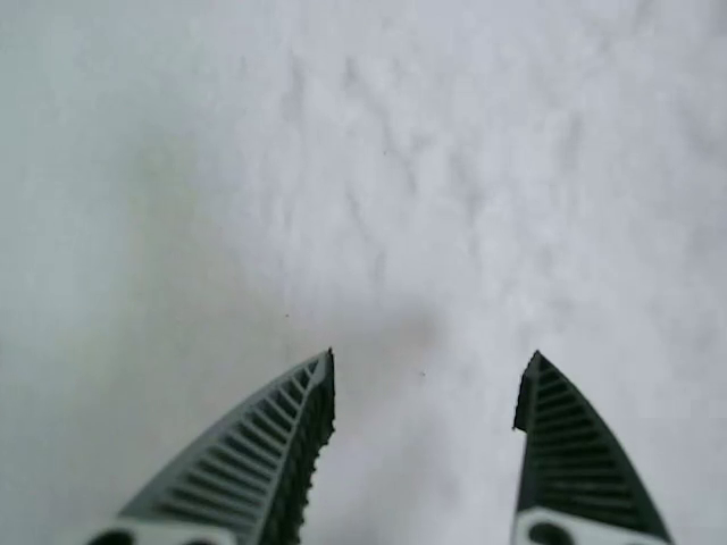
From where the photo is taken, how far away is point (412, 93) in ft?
0.512

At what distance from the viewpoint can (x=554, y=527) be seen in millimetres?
77

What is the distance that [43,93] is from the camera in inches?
7.17

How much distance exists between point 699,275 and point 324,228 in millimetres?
103

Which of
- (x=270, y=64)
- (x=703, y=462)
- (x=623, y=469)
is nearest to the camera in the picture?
(x=623, y=469)

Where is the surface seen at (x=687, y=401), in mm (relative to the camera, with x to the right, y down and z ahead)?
(88, 35, 136)

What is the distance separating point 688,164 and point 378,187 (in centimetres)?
8.4

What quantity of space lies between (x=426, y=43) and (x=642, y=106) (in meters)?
0.063

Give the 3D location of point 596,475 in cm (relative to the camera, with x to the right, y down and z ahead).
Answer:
(4.1, 3.5, 8.8)

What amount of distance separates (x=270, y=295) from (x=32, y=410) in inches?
3.59

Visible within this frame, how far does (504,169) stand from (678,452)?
88mm

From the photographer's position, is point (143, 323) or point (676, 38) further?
point (143, 323)

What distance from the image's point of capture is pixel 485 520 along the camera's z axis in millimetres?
144

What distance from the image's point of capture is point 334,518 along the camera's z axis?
0.151 metres

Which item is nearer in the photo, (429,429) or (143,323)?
(429,429)

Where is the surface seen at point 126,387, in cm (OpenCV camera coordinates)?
(-7.3, 3.9, 16.7)

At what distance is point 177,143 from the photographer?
17.1 centimetres

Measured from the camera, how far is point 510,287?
146 mm

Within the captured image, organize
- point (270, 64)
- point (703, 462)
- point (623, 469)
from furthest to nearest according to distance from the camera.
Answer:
point (270, 64) > point (703, 462) > point (623, 469)

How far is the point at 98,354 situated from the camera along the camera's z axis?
17.0 cm

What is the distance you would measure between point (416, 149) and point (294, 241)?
1.82 inches

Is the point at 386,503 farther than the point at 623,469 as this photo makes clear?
Yes

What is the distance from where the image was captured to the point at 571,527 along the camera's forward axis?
3.01 inches
